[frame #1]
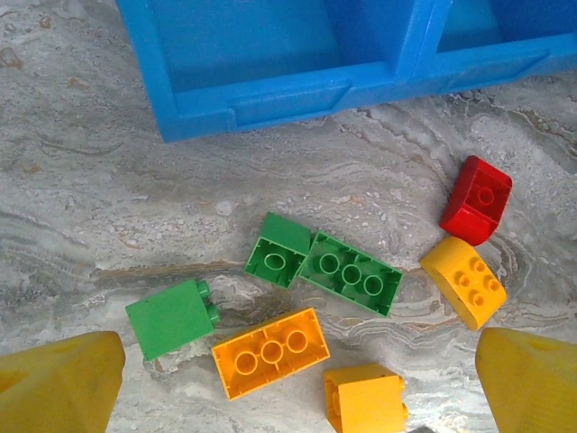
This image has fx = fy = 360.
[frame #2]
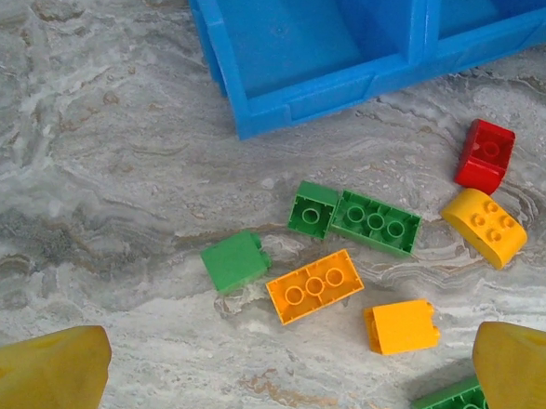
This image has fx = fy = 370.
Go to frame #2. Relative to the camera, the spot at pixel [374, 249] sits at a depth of twenty-nine centimetres.
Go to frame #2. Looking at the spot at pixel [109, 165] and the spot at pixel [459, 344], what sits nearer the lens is the spot at pixel [459, 344].
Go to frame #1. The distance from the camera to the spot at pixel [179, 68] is twenty-four centimetres.
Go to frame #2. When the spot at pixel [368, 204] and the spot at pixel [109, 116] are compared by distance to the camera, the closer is the spot at pixel [368, 204].
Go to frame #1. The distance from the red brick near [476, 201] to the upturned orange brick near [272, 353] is eighteen centimetres.
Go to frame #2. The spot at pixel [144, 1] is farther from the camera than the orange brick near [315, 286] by eleven centimetres.
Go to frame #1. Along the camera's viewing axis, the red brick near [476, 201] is twenty-five centimetres out.
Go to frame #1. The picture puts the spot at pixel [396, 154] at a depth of twenty-seven centimetres.
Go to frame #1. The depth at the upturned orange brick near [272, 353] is twenty-one centimetres.
